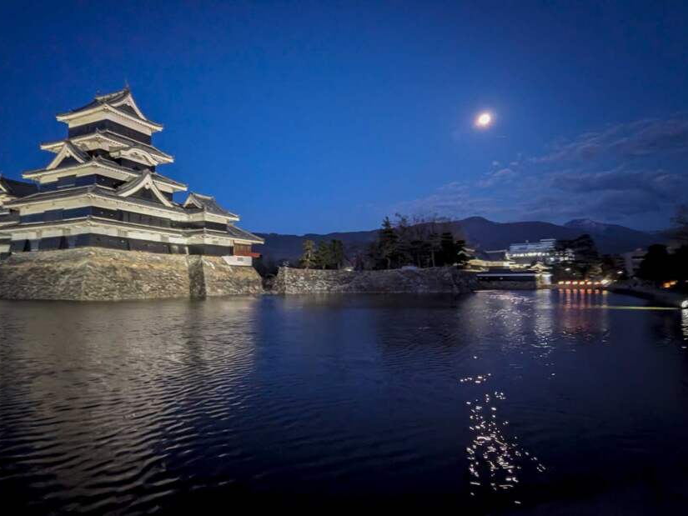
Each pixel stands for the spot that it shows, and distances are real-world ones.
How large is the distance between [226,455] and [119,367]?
4.91 m

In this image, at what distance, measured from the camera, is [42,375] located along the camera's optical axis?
285 inches

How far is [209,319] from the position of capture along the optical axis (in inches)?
672

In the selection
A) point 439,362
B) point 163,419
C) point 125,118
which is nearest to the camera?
point 163,419

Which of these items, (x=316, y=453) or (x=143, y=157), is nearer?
(x=316, y=453)

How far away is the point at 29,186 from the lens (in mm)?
40494

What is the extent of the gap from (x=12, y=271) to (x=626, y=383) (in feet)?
120

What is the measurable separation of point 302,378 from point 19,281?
31.0m

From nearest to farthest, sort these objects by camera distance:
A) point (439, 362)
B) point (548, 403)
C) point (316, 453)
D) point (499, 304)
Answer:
point (316, 453) < point (548, 403) < point (439, 362) < point (499, 304)

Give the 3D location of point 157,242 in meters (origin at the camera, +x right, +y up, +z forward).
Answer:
(-15.98, 1.34, 35.79)

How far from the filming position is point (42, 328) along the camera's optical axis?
13.1 m

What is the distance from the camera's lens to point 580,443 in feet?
16.5

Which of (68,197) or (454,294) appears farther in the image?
(454,294)

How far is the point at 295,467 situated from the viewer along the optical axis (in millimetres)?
4083

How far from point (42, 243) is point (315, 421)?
1336 inches

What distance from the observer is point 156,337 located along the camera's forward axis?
1197 centimetres

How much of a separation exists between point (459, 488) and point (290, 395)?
326 cm

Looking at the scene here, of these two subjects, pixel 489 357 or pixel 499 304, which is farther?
pixel 499 304

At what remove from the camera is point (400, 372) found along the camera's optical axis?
8.31 meters

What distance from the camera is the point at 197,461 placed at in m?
4.11

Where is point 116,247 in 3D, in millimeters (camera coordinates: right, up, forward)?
(-17281, 811, 31483)

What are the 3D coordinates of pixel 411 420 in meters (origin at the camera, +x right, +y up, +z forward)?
(0.83, -2.04, 5.58)

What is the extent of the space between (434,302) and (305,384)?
25522 millimetres
